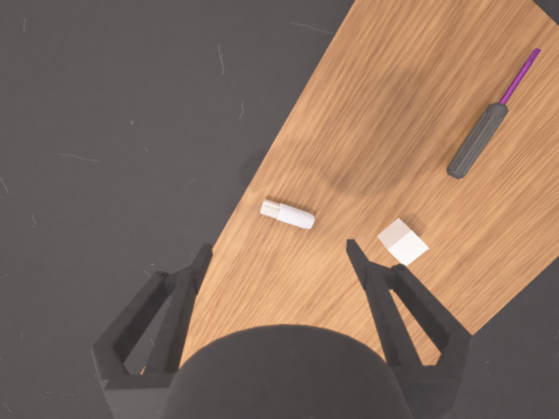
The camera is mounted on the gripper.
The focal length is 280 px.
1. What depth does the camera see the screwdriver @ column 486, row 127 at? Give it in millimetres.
223 mm
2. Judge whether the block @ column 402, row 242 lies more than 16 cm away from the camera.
yes
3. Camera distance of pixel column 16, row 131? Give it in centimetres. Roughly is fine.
22 cm
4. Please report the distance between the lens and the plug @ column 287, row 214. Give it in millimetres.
246 mm
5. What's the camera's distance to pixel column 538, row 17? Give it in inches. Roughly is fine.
8 in
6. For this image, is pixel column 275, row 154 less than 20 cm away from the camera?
no
